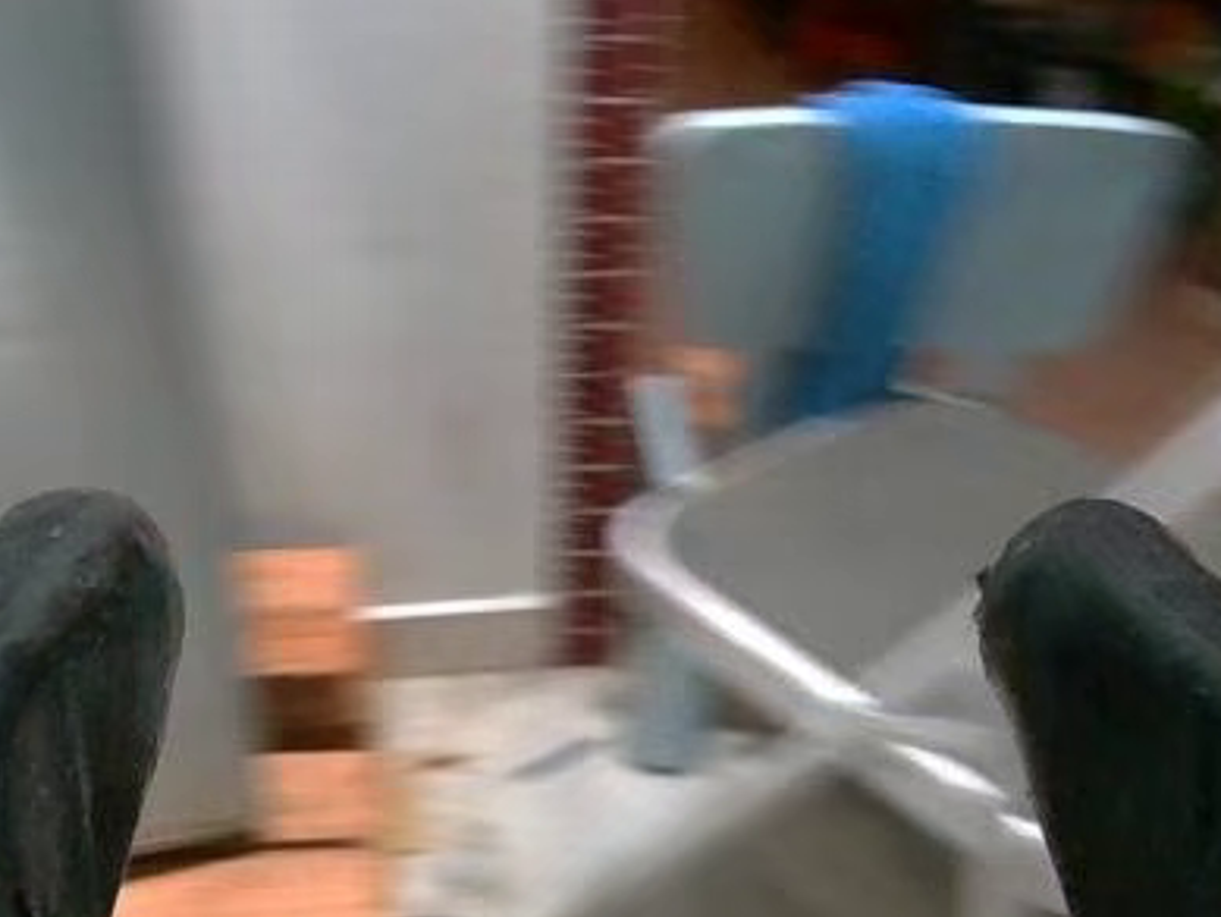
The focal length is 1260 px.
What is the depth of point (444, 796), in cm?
120.6
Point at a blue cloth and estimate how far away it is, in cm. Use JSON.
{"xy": [911, 136], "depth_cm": 86.7}
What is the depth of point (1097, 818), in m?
0.084
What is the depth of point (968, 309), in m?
0.955
